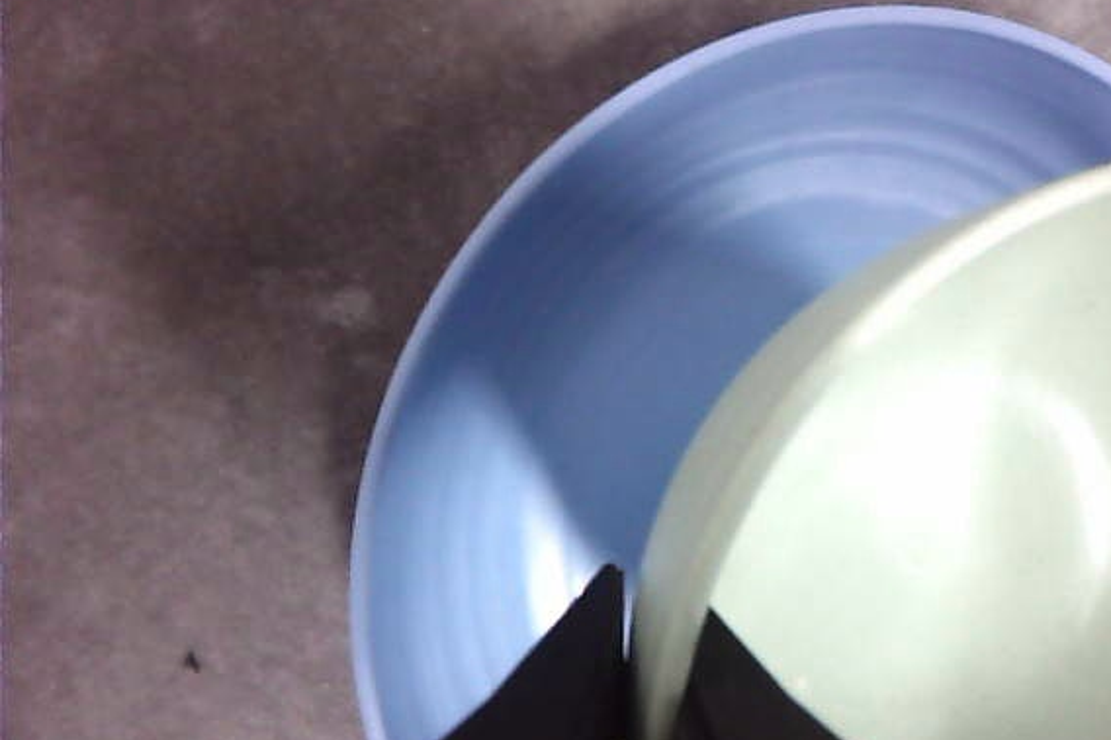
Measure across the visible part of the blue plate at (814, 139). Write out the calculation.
Actual size ≈ 15.0 cm
Edge pixels: (352, 554), (1026, 29)
Size in the image = √((1026 - 352)² + (554 - 29)²) = 854 px
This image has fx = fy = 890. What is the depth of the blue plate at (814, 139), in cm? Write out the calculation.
Distance = focal length · actual size / size in the image = 890 · 15.0 / 854 = 15.6 cm
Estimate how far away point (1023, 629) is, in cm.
15.4
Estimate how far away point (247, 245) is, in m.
0.157
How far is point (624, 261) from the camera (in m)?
0.165
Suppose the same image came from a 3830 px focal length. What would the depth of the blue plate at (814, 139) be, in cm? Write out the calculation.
Distance = focal length · actual size / size in the image = 3830 · 15.0 / 854 = 67.3 cm
